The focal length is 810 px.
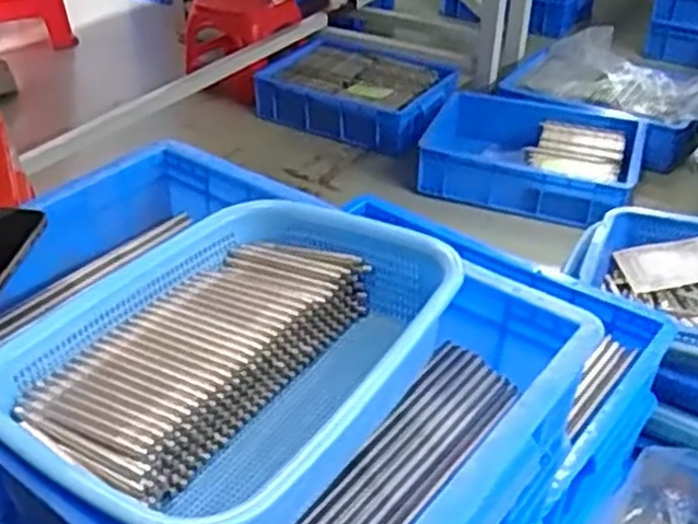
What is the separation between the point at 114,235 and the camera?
0.669 meters

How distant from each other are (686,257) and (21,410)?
843mm

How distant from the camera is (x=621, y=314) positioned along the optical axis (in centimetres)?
87.3

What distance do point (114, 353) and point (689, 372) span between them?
2.126ft

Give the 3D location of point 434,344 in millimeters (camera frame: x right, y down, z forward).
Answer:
(59, 57, 567)

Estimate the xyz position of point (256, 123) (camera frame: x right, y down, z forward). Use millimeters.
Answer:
(-202, -303, 1761)

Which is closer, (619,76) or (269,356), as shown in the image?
(269,356)

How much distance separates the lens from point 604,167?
5.354ft

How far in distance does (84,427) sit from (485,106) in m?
1.485

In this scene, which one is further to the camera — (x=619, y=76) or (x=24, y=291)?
(x=619, y=76)

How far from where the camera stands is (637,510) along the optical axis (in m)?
0.913

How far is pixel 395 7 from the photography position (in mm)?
2391

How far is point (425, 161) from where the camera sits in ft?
5.253

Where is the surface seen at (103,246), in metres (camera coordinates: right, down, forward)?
(-0.205, -0.013, 0.668)

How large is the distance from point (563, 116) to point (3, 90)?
4.147ft

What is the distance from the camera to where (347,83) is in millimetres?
1871

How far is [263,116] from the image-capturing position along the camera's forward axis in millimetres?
1813

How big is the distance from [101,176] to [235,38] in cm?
142.8

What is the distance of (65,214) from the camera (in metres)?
0.633

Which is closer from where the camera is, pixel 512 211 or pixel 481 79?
pixel 512 211

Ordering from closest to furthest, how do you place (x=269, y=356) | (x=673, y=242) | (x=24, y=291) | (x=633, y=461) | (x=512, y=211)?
(x=269, y=356) → (x=24, y=291) → (x=633, y=461) → (x=673, y=242) → (x=512, y=211)

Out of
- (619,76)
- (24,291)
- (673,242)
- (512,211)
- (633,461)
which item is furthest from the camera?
(619,76)

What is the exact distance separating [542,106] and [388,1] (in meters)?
0.798
